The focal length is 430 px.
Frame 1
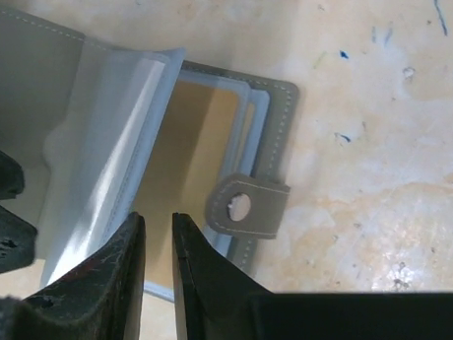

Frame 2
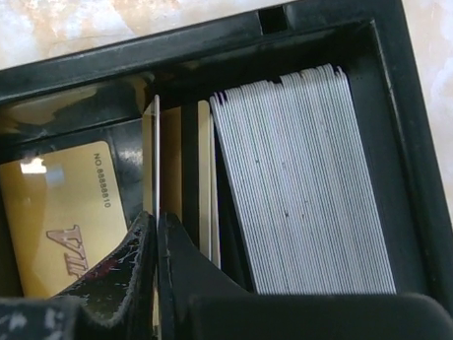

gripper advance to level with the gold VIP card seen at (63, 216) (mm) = 28
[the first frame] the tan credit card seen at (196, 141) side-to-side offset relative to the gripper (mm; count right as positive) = 15
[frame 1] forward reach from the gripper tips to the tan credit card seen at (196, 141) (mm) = 43
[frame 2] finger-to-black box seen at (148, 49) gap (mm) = 61
